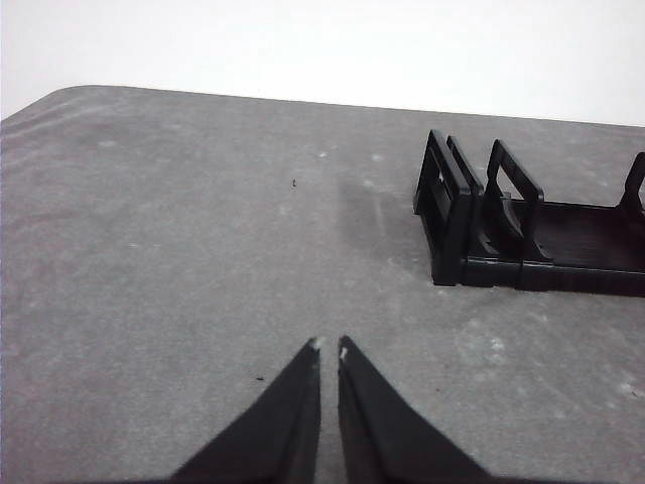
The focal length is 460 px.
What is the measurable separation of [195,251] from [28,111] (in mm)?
396

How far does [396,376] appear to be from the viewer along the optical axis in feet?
0.872

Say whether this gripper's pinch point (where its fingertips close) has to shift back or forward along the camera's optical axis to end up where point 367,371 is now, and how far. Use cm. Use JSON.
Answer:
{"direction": "back", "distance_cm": 2.2}

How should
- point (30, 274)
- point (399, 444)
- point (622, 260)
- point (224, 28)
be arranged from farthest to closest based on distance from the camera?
point (224, 28)
point (622, 260)
point (30, 274)
point (399, 444)

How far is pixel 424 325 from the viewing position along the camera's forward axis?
0.999ft

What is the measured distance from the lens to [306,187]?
1.517 feet

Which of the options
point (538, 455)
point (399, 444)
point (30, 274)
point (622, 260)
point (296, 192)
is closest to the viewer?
point (399, 444)

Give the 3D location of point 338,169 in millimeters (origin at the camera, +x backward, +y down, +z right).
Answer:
(-504, -80, 9)

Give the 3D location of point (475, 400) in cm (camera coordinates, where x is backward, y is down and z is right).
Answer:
(-25.6, 8.8, 8.1)

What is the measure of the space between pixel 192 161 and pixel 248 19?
280mm

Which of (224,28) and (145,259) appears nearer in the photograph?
(145,259)

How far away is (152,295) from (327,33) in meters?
0.498

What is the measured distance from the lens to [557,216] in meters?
0.429

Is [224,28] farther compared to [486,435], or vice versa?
[224,28]

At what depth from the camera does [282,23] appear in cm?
65.2

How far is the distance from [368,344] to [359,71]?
20.18 inches

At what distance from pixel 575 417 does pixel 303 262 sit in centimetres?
20.2

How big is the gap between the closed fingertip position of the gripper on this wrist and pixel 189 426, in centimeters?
14.3

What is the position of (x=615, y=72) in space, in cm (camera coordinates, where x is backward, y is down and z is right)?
(-68.4, -25.4, 42.5)

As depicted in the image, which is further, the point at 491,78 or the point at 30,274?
the point at 491,78

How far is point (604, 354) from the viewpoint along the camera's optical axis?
296mm

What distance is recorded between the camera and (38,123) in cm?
55.0

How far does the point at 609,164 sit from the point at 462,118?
211 millimetres

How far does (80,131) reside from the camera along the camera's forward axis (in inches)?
21.16

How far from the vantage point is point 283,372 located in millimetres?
101

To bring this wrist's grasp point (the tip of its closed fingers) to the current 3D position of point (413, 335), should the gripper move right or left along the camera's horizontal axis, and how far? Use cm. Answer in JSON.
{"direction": "right", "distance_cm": 5.3}

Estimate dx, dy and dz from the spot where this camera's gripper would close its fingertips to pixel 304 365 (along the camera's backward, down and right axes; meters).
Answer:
(0.019, -0.002, -0.007)
